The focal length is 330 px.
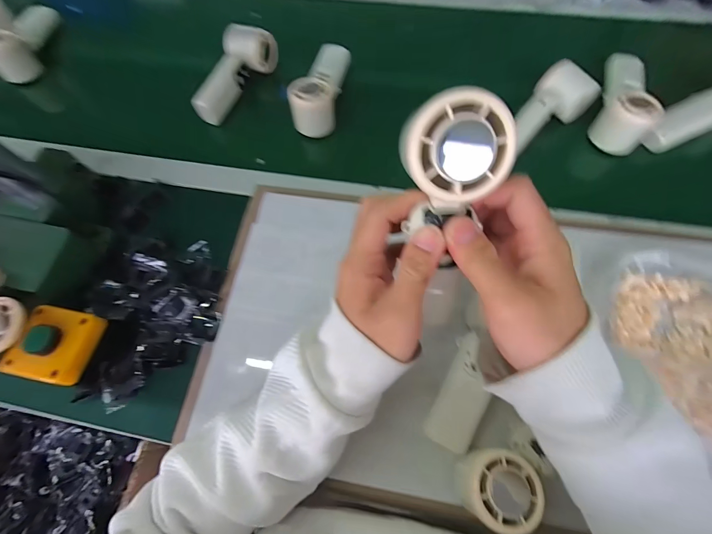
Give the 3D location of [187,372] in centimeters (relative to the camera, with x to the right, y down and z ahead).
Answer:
(-18.4, 11.5, 36.0)

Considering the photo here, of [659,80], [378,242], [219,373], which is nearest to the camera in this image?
[378,242]

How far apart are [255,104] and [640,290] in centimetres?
61.3

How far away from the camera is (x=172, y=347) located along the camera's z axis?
36.1cm

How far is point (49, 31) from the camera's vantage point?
1.917ft

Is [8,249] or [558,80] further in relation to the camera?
[558,80]

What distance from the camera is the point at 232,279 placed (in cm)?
39.1

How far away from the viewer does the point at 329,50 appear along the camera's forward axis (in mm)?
504

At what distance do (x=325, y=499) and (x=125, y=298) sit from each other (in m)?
0.299

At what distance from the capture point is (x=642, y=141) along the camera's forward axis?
432mm

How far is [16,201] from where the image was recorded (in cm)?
38.5

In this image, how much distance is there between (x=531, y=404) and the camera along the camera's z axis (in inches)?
7.74

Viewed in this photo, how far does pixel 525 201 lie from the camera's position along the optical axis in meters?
0.190

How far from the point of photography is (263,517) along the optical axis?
0.241 metres

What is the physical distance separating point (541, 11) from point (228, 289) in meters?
0.674

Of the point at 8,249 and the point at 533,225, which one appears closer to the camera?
the point at 533,225

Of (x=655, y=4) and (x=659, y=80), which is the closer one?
(x=655, y=4)

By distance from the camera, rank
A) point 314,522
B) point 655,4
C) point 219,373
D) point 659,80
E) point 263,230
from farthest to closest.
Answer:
point 659,80 → point 655,4 → point 263,230 → point 219,373 → point 314,522

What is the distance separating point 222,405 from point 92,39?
74.7 cm

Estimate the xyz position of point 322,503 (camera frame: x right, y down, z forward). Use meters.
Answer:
(-0.031, 0.222, 0.310)

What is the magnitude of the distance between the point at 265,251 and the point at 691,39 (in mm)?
832

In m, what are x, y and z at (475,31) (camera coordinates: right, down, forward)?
(0.225, -0.442, 0.621)

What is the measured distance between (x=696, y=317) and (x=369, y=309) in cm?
36.9
